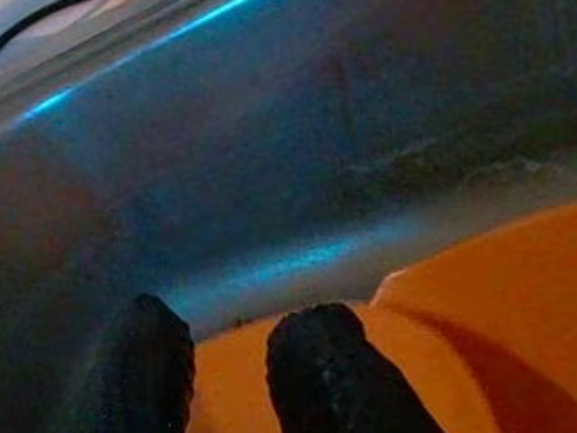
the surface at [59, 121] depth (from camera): 348 millimetres.
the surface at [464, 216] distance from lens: 377 millimetres.
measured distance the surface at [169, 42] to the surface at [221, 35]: 26 millimetres.
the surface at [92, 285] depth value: 378 millimetres.
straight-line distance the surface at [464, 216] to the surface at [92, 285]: 211 millimetres.
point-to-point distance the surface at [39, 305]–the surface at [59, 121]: 102 millimetres.
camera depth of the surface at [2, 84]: 376 millimetres.
